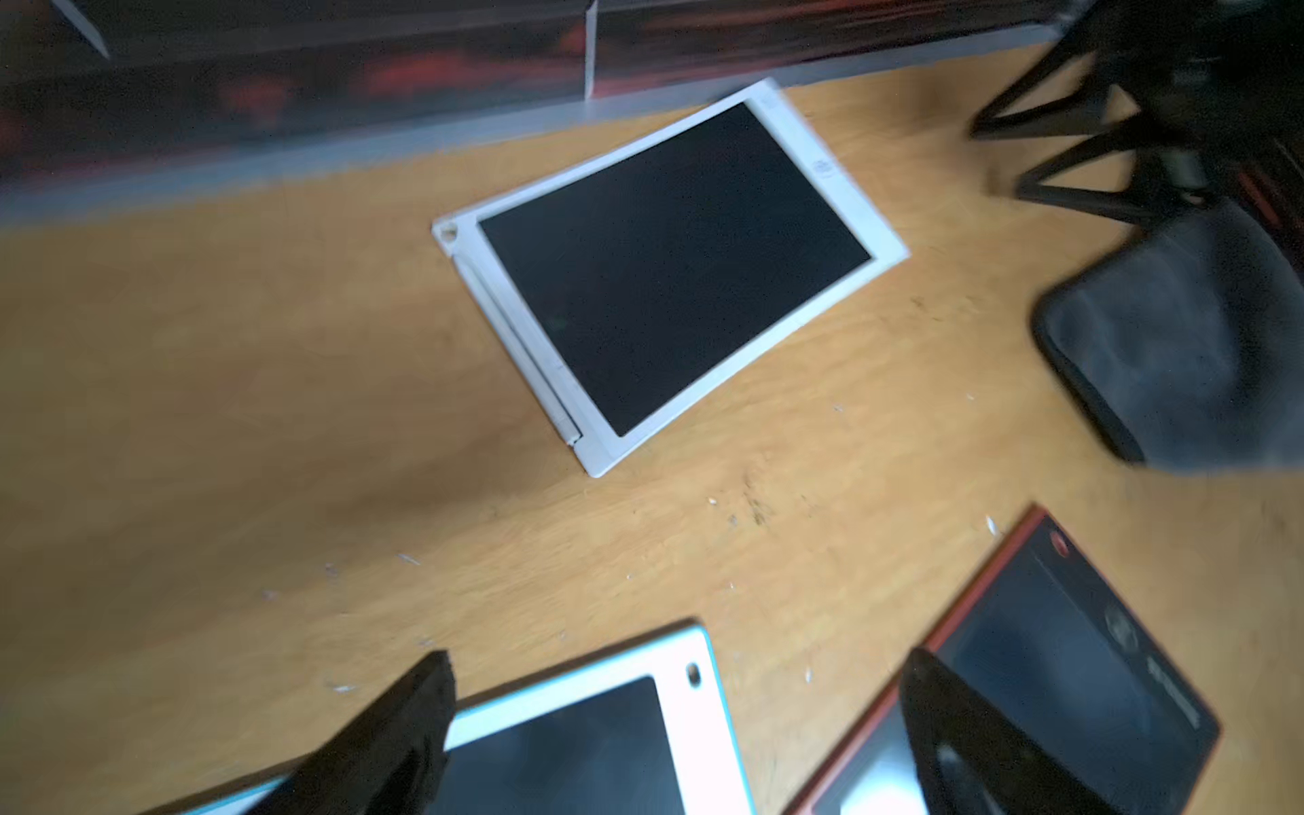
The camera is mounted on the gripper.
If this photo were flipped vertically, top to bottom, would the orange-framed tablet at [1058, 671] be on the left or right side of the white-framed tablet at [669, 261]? right
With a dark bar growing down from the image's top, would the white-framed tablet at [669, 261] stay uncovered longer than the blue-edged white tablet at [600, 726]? no
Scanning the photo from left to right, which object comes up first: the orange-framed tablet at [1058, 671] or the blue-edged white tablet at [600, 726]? the blue-edged white tablet
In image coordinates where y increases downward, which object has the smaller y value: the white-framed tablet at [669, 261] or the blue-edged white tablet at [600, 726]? the white-framed tablet
